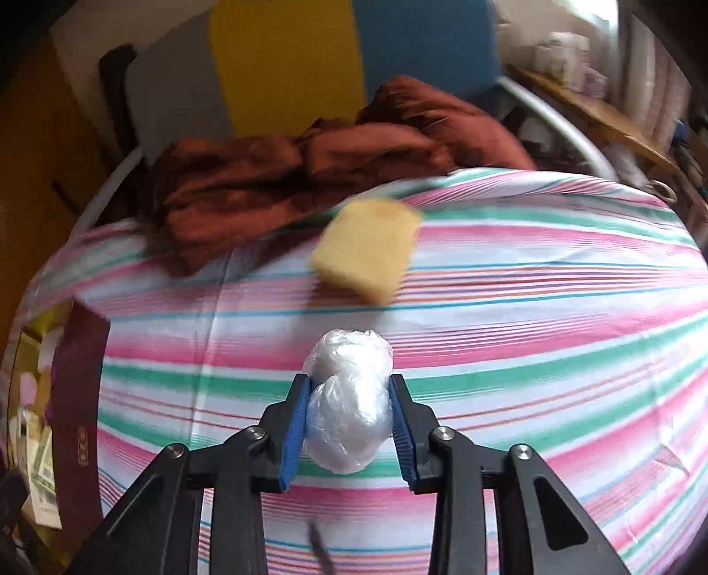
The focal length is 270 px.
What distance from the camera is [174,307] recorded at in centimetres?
20.0

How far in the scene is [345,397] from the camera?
0.100 metres

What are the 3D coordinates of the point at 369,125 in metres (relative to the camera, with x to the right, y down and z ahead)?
(0.024, -0.198, 0.245)

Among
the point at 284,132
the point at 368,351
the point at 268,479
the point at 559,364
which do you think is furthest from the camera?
the point at 284,132

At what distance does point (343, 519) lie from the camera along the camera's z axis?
4.65 inches

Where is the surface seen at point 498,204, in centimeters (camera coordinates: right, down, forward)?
(13.9, -9.7, 21.0)

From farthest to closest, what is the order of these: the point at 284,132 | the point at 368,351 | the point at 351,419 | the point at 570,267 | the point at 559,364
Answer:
the point at 284,132, the point at 570,267, the point at 559,364, the point at 368,351, the point at 351,419

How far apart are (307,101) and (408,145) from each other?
0.567 metres

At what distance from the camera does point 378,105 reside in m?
0.371

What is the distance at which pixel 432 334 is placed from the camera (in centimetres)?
16.6

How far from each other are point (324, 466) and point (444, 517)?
6.8 cm

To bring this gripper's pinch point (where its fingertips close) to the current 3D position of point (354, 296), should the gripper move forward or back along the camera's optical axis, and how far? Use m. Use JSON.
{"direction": "forward", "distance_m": 0.056}

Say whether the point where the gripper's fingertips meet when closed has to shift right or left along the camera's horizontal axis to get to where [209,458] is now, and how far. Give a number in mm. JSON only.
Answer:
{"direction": "left", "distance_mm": 44}

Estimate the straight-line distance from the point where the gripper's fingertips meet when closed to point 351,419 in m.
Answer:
0.035

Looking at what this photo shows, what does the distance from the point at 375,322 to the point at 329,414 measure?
0.281 ft

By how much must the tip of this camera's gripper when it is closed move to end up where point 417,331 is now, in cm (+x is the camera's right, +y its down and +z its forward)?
(4.3, -2.2, 3.9)

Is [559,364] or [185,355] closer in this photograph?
[559,364]

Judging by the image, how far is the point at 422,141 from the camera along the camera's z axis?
20.0 cm

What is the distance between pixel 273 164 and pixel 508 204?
8.54 inches

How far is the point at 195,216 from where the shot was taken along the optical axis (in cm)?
19.3

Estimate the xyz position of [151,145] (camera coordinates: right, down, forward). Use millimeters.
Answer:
(-664, -553, 616)

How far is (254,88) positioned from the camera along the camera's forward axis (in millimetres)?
516

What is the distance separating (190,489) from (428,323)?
0.511 ft

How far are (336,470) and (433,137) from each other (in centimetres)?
41.3

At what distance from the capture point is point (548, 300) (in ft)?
0.535

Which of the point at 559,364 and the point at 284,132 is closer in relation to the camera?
the point at 559,364

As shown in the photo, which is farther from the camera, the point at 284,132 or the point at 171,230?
the point at 284,132
